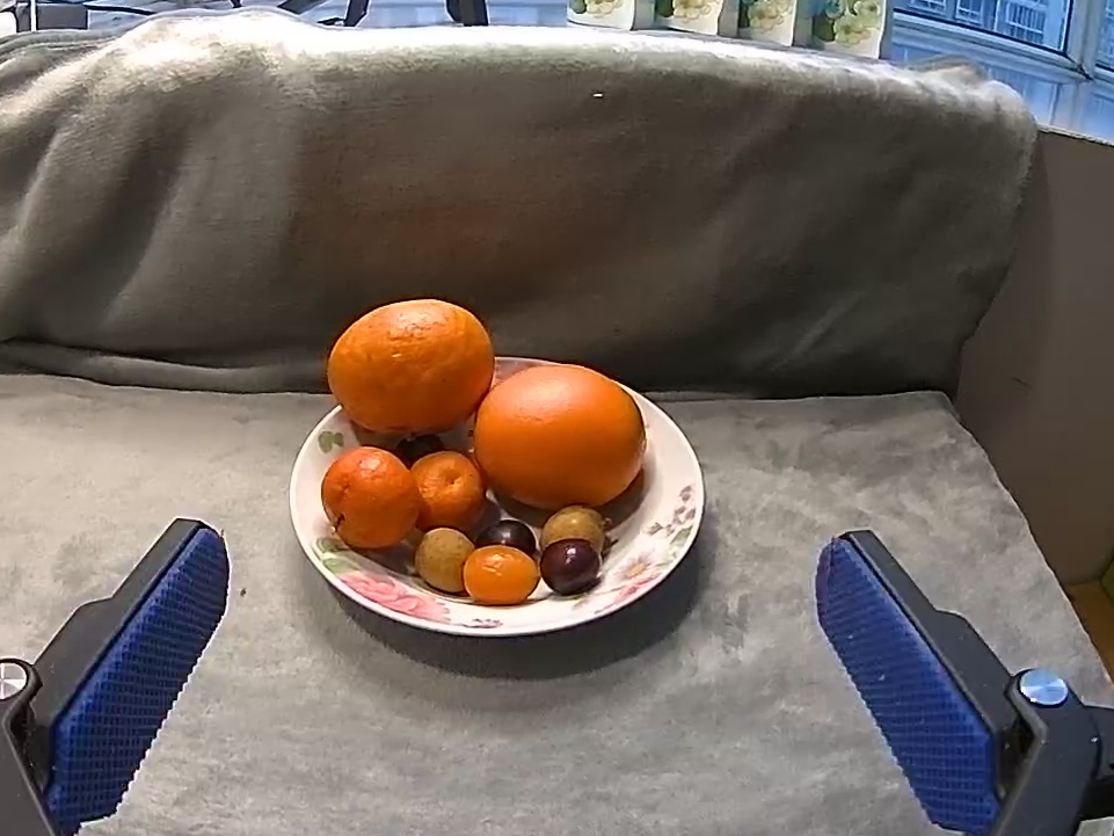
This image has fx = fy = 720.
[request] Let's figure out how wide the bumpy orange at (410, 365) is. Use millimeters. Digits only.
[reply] 75
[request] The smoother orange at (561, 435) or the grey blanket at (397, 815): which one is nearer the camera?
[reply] grey blanket
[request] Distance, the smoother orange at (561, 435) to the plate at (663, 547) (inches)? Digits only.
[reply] 2.5
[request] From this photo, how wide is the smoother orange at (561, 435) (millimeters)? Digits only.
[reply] 75
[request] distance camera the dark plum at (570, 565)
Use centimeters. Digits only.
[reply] 26.0
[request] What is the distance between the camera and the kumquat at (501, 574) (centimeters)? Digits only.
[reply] 25.8
